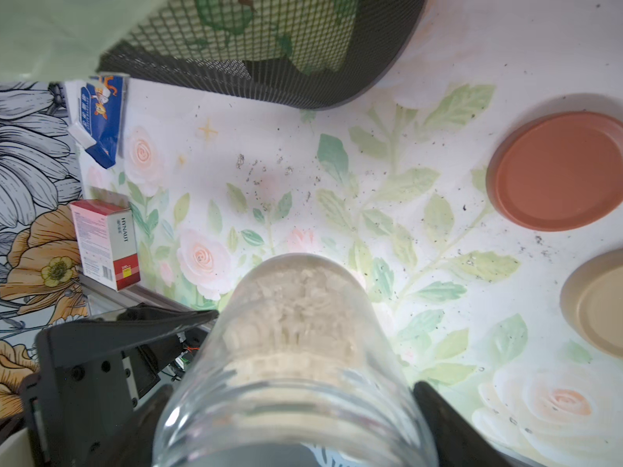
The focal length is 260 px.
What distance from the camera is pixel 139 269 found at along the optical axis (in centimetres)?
46.0

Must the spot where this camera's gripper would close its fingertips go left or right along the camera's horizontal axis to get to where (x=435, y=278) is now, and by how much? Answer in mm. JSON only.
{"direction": "right", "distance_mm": 135}

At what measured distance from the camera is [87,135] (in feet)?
1.257

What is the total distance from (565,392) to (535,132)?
0.233m

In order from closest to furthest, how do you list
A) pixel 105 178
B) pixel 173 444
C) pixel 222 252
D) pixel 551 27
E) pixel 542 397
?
pixel 173 444 → pixel 551 27 → pixel 542 397 → pixel 222 252 → pixel 105 178

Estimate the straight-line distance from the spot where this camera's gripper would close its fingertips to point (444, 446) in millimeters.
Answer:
47

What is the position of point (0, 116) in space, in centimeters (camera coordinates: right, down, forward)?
(-50.3, -17.8, 39.5)

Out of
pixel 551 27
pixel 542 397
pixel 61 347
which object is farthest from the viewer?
pixel 542 397

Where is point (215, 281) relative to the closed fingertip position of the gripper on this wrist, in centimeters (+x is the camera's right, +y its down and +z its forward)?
(-14.6, 1.7, 30.8)

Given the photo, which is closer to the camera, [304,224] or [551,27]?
[551,27]

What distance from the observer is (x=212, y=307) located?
41.9 centimetres

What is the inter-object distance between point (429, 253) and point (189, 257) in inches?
13.60

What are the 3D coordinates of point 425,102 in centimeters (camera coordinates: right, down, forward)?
(10.2, -11.0, 24.9)

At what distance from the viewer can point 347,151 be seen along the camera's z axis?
0.283 metres

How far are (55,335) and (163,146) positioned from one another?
30.2 cm

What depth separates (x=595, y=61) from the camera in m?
0.208

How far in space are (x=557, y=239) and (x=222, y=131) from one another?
36.1cm

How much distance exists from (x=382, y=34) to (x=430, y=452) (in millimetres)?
256

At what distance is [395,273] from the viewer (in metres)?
0.295

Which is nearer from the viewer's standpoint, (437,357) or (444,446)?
(444,446)

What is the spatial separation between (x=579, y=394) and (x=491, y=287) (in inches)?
4.87

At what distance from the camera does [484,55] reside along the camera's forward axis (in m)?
0.227

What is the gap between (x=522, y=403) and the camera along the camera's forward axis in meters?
0.282

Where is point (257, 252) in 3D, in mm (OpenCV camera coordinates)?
(-76, 25, 358)

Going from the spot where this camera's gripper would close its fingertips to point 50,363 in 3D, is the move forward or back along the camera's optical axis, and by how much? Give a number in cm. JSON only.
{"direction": "forward", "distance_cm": 4.1}

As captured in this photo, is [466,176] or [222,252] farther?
[222,252]

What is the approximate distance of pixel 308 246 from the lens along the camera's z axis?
1.072ft
